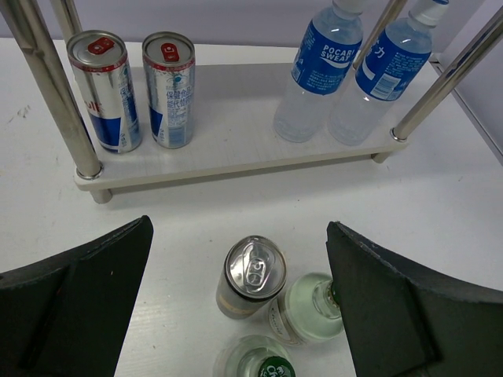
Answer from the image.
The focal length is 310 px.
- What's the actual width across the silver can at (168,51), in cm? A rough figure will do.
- 5 cm.
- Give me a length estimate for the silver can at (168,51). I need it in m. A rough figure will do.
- 0.14 m.
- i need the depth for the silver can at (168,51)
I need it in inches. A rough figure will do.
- 12 in.
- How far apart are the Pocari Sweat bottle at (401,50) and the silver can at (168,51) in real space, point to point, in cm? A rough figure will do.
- 25 cm.
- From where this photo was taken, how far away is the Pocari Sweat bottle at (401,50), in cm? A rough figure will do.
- 33 cm.
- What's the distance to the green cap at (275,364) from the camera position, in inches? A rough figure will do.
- 8 in.
